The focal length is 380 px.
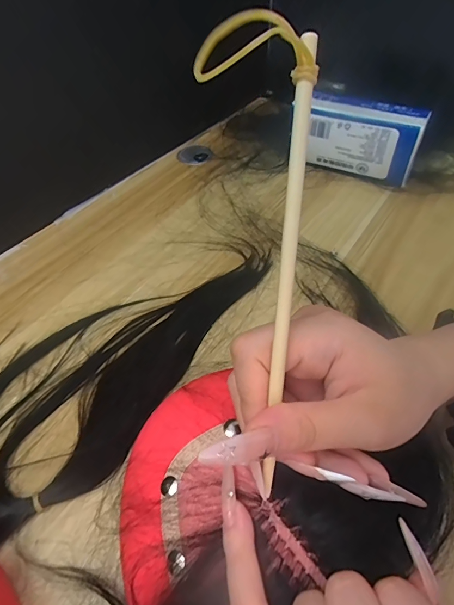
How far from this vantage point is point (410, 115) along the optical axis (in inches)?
19.45

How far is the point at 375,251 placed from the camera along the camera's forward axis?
0.46 meters

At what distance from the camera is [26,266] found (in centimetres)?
45.8

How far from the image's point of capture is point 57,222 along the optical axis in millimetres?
516

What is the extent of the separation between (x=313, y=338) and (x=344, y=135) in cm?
46.2

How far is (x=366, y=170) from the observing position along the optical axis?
1.785ft

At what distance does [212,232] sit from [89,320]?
0.19 m

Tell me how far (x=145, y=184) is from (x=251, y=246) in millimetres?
213

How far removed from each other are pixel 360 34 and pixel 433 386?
0.50 meters

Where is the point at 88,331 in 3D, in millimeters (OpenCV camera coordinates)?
(-143, 29, 391)

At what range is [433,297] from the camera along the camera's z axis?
42.7cm

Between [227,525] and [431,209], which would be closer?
[227,525]

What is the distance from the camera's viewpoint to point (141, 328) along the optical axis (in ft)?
1.28

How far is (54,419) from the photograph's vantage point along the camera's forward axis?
0.33 meters

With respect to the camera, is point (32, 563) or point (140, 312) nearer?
point (32, 563)

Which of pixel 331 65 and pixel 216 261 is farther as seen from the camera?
pixel 331 65

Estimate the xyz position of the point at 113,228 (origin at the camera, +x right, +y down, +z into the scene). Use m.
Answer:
(-0.152, -0.099, 0.508)

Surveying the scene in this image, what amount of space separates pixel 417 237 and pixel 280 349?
41.2 cm

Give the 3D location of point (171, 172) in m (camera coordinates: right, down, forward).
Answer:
(-0.085, -0.198, 0.578)

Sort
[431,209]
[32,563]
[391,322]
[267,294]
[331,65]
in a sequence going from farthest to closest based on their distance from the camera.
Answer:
[331,65], [431,209], [267,294], [391,322], [32,563]

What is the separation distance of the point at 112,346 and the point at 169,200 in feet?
0.82

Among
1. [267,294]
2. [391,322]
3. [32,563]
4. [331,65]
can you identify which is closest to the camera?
[32,563]

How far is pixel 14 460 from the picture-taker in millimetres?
303
